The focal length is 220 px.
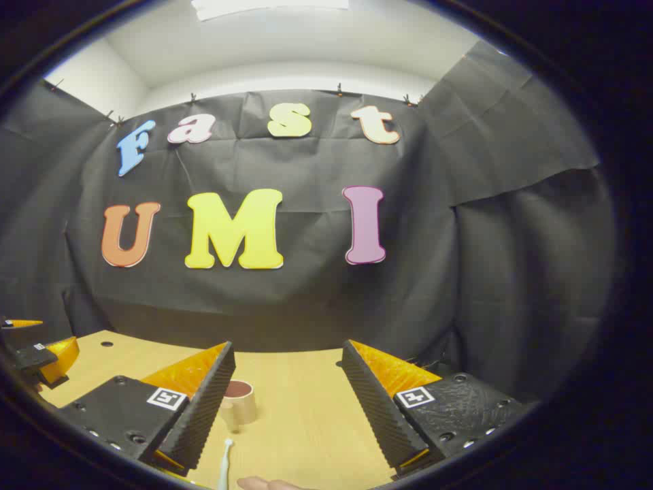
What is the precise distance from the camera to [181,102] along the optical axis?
2.507 ft

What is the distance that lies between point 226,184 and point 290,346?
0.72 m

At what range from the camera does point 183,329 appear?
0.59m

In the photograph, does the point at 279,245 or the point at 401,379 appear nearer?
the point at 401,379

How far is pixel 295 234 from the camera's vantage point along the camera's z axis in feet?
2.43

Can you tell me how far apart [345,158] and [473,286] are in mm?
772

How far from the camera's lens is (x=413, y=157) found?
87.1 centimetres

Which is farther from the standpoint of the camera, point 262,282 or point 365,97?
point 365,97

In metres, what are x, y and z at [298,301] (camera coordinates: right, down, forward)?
(-0.090, 0.214, 0.701)

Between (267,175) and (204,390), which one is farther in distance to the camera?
(267,175)

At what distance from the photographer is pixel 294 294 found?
0.70 metres

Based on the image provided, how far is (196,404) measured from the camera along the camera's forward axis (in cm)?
5.2

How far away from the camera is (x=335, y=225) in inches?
29.84

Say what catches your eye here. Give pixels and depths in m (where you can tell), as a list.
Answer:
- cup (239,400): 0.259 m
- white toothbrush (224,465)

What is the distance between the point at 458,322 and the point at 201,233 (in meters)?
1.09

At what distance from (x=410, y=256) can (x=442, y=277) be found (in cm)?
17.4

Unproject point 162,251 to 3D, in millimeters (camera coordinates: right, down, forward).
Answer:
(-585, 23, 630)

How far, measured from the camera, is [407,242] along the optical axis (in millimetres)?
802
